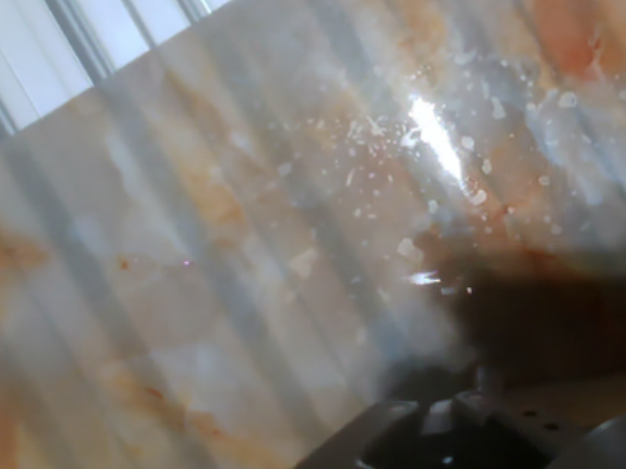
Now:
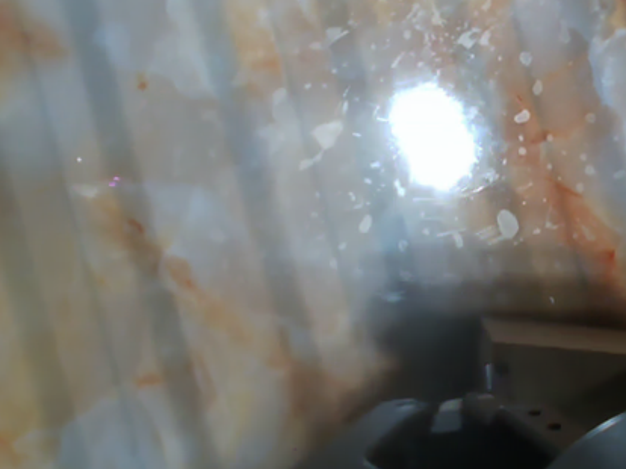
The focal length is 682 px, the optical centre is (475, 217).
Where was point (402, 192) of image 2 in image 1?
[387, 298]
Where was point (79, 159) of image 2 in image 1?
[87, 347]
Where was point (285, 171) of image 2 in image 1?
[274, 308]
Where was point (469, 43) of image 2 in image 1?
[411, 143]
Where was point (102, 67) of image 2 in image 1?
[84, 259]
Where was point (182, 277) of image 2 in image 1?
[208, 429]
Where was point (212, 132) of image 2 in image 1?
[198, 291]
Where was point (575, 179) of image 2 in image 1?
[544, 242]
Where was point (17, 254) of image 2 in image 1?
[57, 447]
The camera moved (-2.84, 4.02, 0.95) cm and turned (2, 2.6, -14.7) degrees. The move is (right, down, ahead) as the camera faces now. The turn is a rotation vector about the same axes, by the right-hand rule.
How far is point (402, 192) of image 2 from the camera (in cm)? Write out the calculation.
Same point in image 1: (387, 298)
Lens distortion: small
With the camera's turn undone = (387, 298) rotated by (-2, -2.6, 14.7) degrees = (334, 293)
Parallax in y = 293 - 192 = 101 px
Pixels from centre = 293 - 217 = 76 px
Depth = (focal length × move down - pixels from centre × move ahead) / parallax = (682 × 4.02 - 76 × 0.95) / 101 = (2741.64 - 72.2) / 101 = 2669.44 / 101 = 26.4 cm
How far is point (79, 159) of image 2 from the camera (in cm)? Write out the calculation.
Same point in image 1: (87, 347)
Lens distortion: small
With the camera's turn undone = (87, 347) rotated by (-2, -2.6, 14.7) degrees = (19, 265)
Parallax in y = 265 - 159 = 106 px
Pixels from centre = 265 - 217 = 48 px
Depth = (focal length × move down - pixels from centre × move ahead) / parallax = (682 × 4.02 - 48 × 0.95) / 106 = (2741.64 - 45.6) / 106 = 2696.04 / 106 = 25.4 cm
